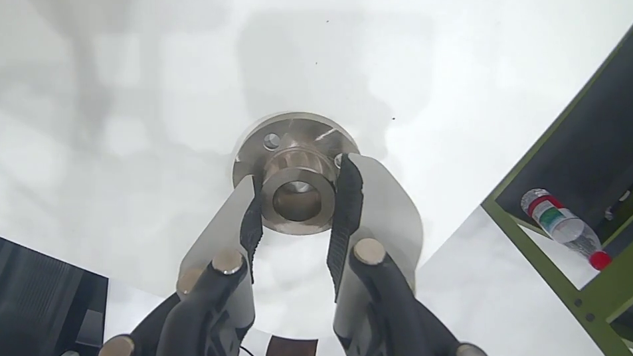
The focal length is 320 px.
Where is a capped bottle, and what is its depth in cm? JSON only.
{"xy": [560, 226], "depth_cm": 61.3}
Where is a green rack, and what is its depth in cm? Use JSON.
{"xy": [553, 275], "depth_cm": 47.6}
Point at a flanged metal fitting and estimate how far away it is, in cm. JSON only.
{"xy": [287, 139], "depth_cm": 12.5}
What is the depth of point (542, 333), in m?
1.12
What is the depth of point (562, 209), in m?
0.62
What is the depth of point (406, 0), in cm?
10.5
